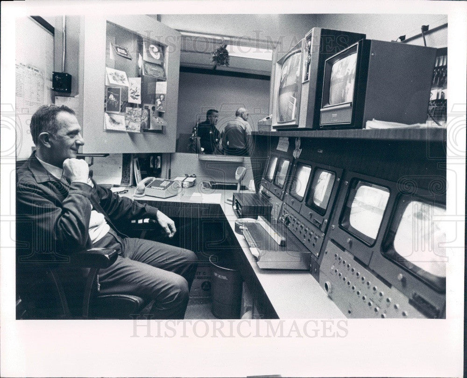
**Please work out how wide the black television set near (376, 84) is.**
Approximately 33.2 centimeters.

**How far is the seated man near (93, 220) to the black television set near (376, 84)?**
138.6 centimeters

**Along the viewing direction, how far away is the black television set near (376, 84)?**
Roughly 157.5 centimeters from the viewpoint.

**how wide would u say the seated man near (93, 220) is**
About 57.3 centimeters, judging by the image.

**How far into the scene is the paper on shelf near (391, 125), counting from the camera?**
I'd say 153.4 centimeters.

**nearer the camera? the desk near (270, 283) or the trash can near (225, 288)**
The closer one is the desk.

